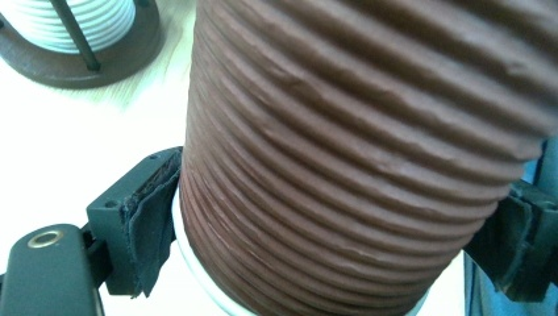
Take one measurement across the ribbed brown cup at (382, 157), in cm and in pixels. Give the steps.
True size: about 6.9 cm
Edges: (183, 157), (533, 157)
Size in pixels = 533 - 183 = 350 px
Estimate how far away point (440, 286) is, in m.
0.20
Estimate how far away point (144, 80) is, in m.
0.20
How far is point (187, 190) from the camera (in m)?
0.07
